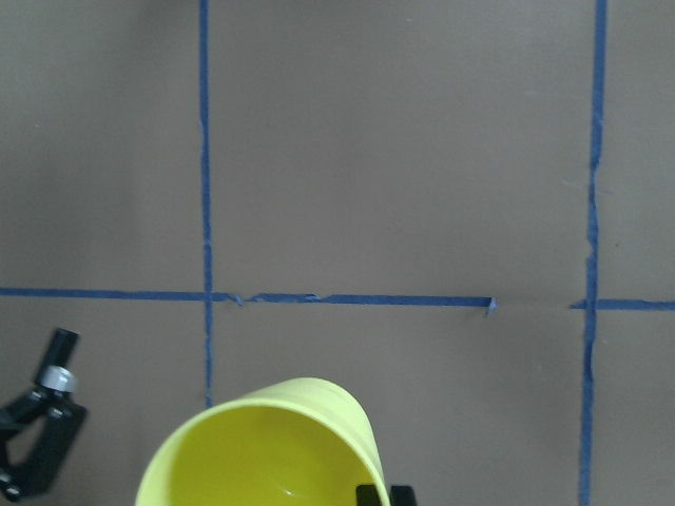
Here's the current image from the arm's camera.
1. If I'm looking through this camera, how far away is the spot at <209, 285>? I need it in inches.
21 in
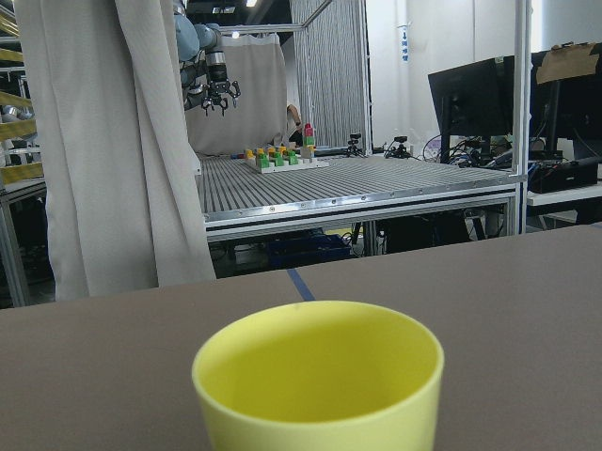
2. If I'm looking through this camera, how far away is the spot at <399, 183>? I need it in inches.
49 in
